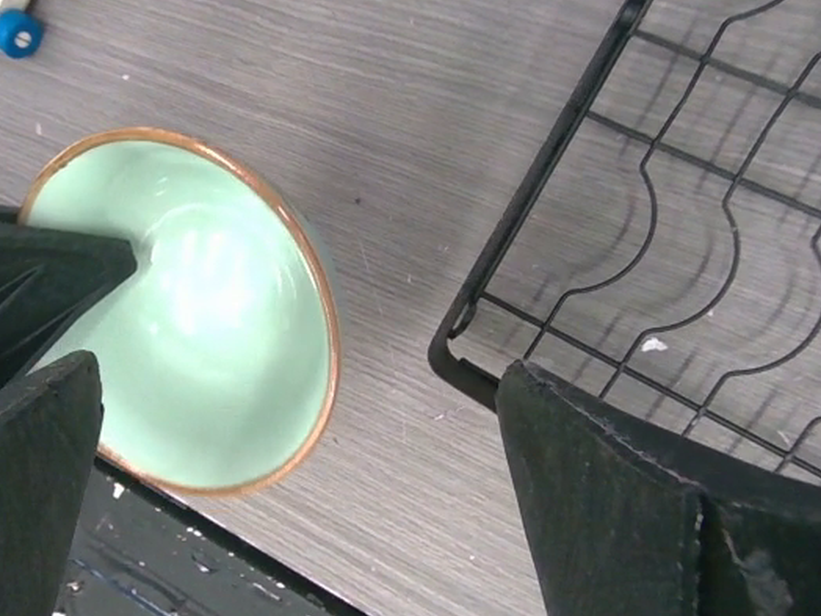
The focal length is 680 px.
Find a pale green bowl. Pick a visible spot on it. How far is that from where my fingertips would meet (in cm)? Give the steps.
Where the fingertips would meet: pixel (297, 374), depth ≈ 14.9 cm
Pale green bowl: pixel (210, 334), depth ≈ 24.7 cm
Forward = object depth − fingertip depth = 24.7 − 14.9 = 9.8 cm
Right of the fingertips ≈ -3.4 cm
Down from the fingertips ≈ -0.3 cm
Distance = √(forward² + right² + down²) = √(9.8² + (-3.4)² + (-0.3)²) = 10.4 cm
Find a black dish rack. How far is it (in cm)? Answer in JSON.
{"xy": [727, 271], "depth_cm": 29.3}
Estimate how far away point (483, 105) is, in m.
0.327
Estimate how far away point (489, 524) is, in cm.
33.7
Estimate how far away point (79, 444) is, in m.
0.135
